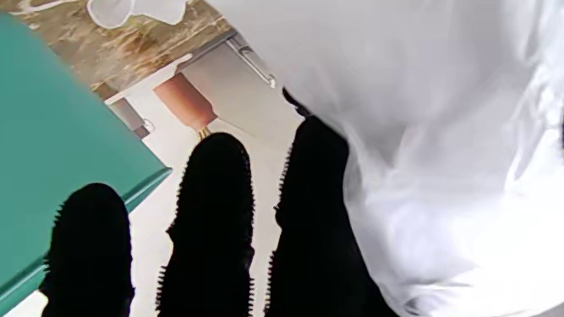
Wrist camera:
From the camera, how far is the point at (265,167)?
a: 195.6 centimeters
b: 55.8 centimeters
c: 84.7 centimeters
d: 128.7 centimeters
c

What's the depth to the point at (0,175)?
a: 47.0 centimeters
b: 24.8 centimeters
b

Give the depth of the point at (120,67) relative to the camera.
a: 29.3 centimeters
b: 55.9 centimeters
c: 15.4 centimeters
b

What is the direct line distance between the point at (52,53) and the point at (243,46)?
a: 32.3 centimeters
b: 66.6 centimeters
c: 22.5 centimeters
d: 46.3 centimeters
b

